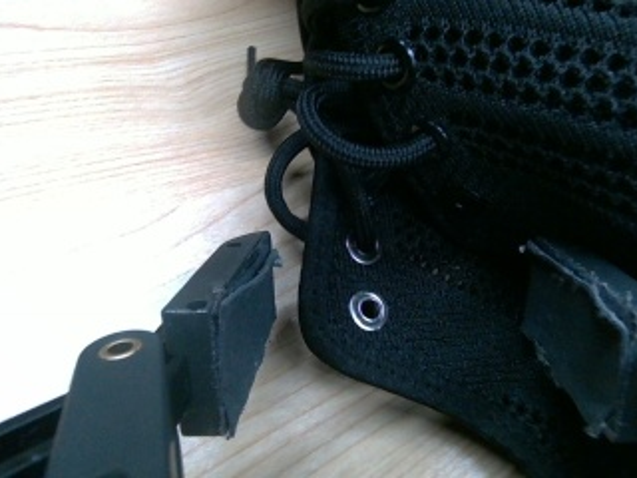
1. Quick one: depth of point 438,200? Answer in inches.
3.7
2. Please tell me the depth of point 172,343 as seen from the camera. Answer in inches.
2.7
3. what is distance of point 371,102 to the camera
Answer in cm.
9.3
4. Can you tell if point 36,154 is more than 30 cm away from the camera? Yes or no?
No.
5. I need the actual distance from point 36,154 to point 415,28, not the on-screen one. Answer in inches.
4.5
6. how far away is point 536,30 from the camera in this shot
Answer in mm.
75
